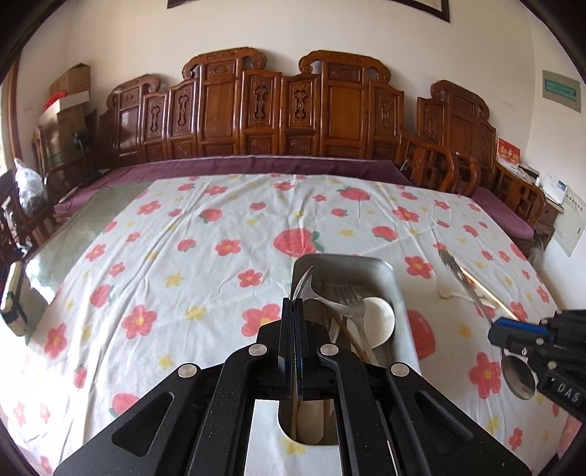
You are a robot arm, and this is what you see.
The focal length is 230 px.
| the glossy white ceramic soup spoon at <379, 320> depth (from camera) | 23.1 cm |
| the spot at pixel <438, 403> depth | 4.5 cm |
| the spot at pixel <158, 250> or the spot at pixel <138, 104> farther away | the spot at pixel <138, 104> |
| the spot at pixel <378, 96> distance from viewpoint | 97.5 cm |
